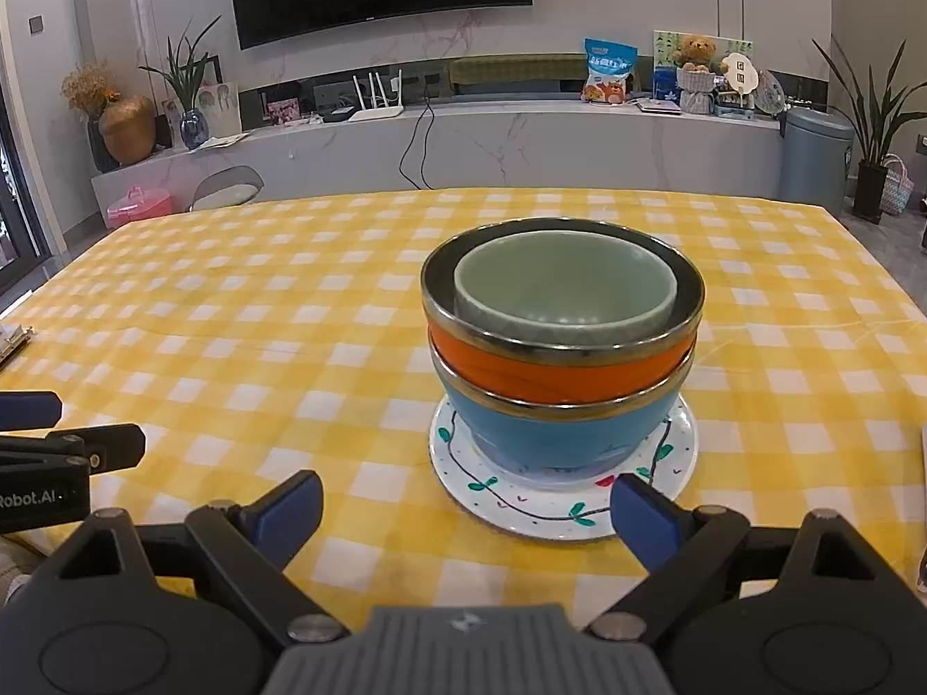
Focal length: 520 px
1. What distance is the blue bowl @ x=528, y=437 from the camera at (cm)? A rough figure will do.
22 cm.
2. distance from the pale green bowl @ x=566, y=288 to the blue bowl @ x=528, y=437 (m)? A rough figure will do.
0.07 m.
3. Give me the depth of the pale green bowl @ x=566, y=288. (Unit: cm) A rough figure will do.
21 cm.
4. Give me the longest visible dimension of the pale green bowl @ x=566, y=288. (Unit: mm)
91 mm.
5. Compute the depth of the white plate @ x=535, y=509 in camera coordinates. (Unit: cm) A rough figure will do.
25 cm.
